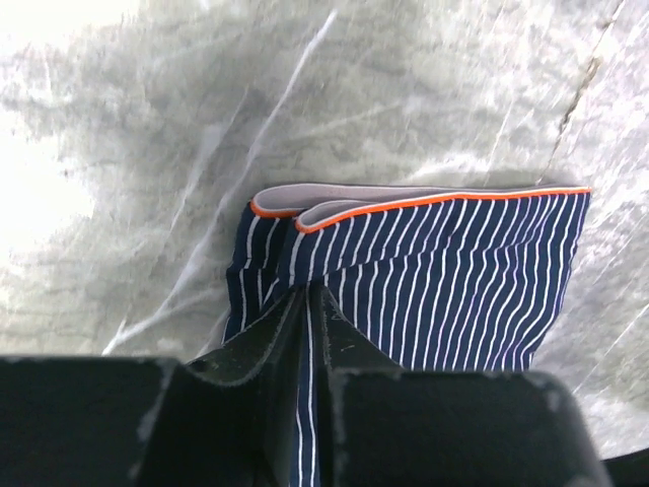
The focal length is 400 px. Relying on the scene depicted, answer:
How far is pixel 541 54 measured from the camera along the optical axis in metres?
0.156

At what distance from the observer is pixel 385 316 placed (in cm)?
17.5

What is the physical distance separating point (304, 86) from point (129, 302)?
9.0 cm

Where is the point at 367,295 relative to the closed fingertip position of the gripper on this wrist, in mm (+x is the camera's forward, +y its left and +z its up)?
(17, -24, -3)

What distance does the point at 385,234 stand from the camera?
0.154 metres

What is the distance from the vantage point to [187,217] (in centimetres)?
12.6

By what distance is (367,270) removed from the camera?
16.1 centimetres

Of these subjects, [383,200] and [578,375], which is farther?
[578,375]

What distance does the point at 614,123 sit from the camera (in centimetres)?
18.9

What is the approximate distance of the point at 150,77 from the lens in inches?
4.24

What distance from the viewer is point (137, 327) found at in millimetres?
133

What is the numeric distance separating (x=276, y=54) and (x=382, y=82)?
38mm

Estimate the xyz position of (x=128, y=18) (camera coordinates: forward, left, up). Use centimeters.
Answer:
(10.1, 5.0, 5.8)

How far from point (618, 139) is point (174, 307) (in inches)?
8.59

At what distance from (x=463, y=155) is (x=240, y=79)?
0.093 m

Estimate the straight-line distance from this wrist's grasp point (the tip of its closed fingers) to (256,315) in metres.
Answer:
0.021

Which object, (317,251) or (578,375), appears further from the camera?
(578,375)

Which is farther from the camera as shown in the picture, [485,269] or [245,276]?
[485,269]

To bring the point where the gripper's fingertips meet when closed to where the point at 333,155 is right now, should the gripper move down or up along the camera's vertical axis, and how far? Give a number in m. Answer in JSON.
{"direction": "up", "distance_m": 0.049}

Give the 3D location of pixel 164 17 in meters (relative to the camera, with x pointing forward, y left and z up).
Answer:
(0.104, 0.042, 0.060)

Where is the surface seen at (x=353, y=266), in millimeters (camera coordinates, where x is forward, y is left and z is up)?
(156, -12, -8)

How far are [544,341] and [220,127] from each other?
0.728ft

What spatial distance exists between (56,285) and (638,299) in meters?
0.328

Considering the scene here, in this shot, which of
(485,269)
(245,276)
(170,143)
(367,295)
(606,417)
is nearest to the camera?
(170,143)

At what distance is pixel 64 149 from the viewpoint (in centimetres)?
10.6

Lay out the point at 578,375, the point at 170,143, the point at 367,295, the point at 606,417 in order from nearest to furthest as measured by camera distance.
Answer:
the point at 170,143, the point at 367,295, the point at 578,375, the point at 606,417

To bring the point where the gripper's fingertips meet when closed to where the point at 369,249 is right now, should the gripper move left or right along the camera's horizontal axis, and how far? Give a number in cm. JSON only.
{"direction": "right", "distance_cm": 2.4}
